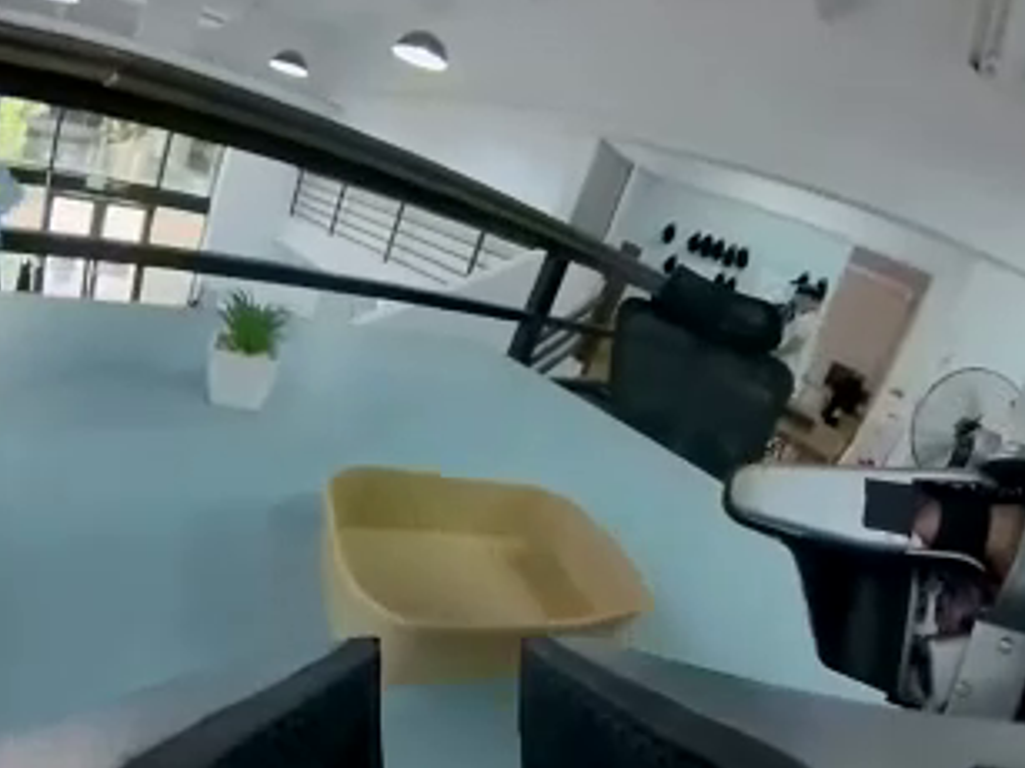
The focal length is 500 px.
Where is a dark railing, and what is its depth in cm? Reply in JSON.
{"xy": [295, 131], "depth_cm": 60.9}
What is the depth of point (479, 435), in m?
0.490
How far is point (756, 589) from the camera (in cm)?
37.7
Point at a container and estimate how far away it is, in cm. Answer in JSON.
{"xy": [435, 565], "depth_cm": 27.2}
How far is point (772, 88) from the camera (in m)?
3.147
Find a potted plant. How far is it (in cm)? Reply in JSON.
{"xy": [252, 328], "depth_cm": 35.8}
